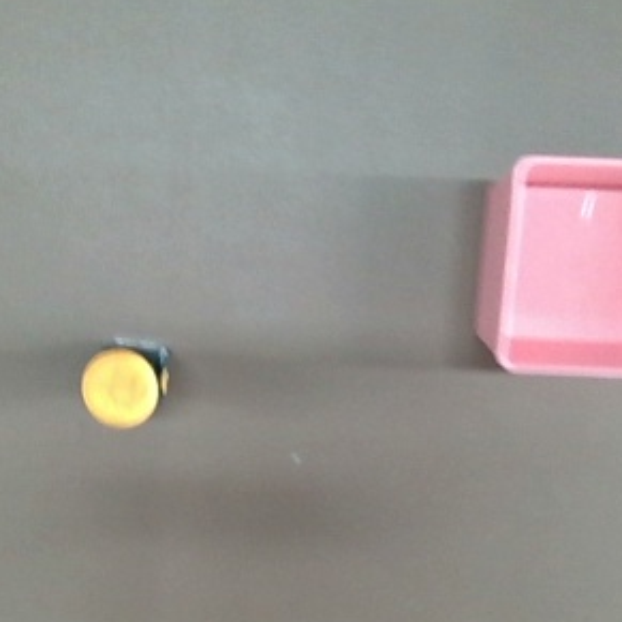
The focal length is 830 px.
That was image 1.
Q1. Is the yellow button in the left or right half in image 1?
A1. Left.

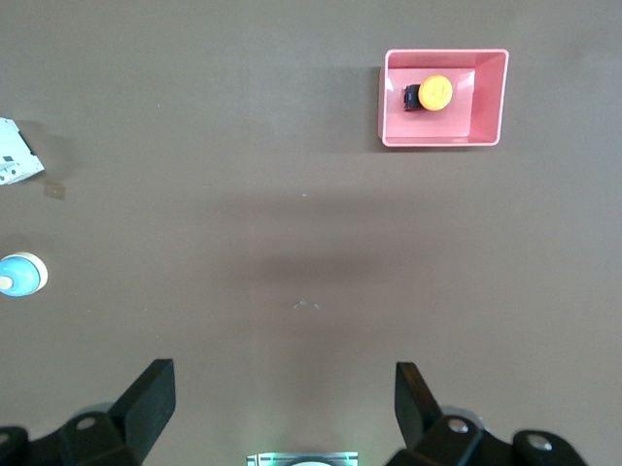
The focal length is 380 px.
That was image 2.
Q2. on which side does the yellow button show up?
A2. Right.

